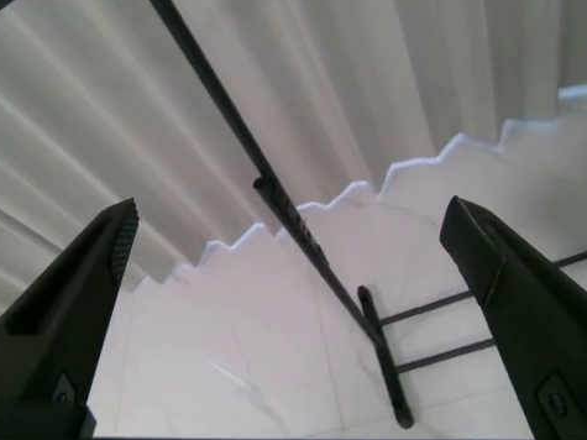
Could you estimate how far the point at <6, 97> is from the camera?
Roughly 103 cm
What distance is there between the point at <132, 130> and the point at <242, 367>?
Roughly 82 cm
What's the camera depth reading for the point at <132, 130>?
Roughly 120 cm
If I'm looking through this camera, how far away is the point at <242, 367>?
Roughly 125 cm
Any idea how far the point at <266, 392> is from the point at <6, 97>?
Roughly 111 cm
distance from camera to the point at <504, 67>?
Roughly 122 cm
